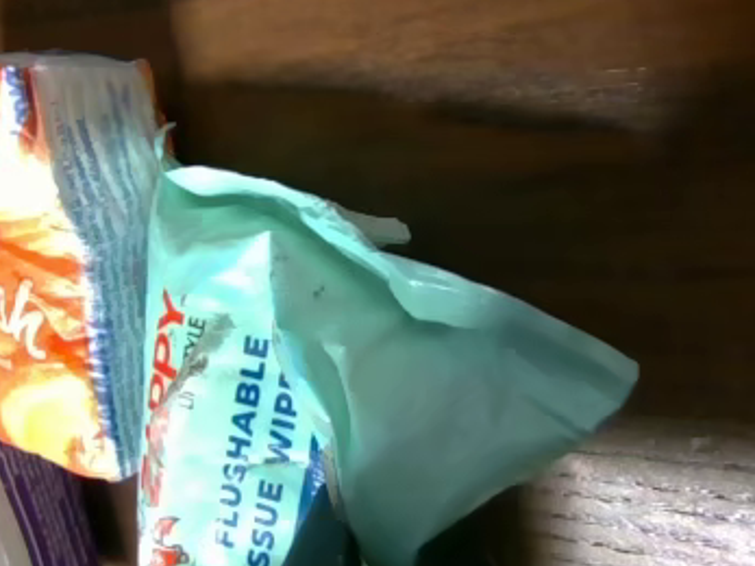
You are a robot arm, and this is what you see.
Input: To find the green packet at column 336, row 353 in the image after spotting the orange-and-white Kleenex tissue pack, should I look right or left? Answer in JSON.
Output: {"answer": "right"}
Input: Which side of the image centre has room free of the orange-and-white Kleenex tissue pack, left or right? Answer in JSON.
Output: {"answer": "right"}
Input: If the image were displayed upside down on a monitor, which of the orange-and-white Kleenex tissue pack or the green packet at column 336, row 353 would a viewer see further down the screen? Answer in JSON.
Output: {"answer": "the orange-and-white Kleenex tissue pack"}
